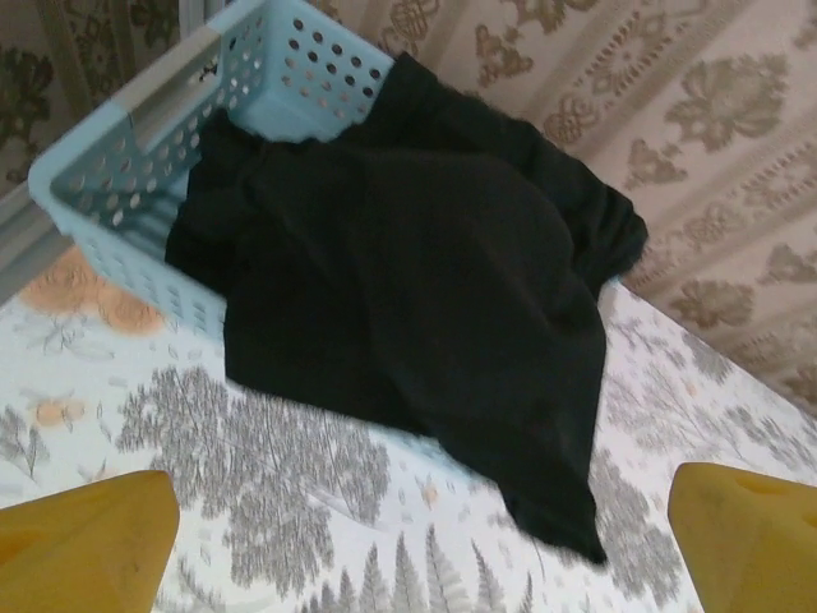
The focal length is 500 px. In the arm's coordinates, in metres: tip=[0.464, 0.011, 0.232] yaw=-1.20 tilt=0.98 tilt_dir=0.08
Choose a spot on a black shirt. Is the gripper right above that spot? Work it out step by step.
Black shirt: pixel (421, 294)
Going straight down, the gripper lands at: (270, 534)
Offset right in the image ≈ 0.035 m
Offset up in the image ≈ 0.087 m
Image right, in the arm's axes = (cos(yaw), sin(yaw)) = (cos(-1.20), sin(-1.20)) = (0.362, -0.932)
Image up, in the arm's axes = (-sin(yaw), cos(yaw)) = (0.932, 0.362)
Move = offset right × image right + offset up × image up = 0.035 × (0.362, -0.932) + 0.087 × (0.932, 0.362) = (0.094, -0.001) m
New position = tip + move = (0.464, 0.011) + (0.094, -0.001) = (0.558, 0.010) m
Length of the move = √(0.094² + (-0.001)²) = 0.094 m
Lined up (within 0.02 m)? 0.094 ≥ 0.02, so no
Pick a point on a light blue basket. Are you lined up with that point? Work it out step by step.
Light blue basket: pixel (116, 167)
Going straight down, the gripper lands at: (270, 534)
Offset right in the image ≈ -0.108 m
Offset up in the image ≈ 0.172 m
Image right, in the arm's axes = (cos(yaw), sin(yaw)) = (cos(-1.20), sin(-1.20)) = (0.362, -0.932)
Image up, in the arm's axes = (-sin(yaw), cos(yaw)) = (0.932, 0.362)
Move = offset right × image right + offset up × image up = -0.108 × (0.362, -0.932) + 0.172 × (0.932, 0.362) = (0.121, 0.163) m
New position = tip + move = (0.464, 0.011) + (0.121, 0.163) = (0.585, 0.174) m
Length of the move = √(0.121² + 0.163²) = 0.203 m
Lined up (within 0.02 m)? 0.203 ≥ 0.02, so no
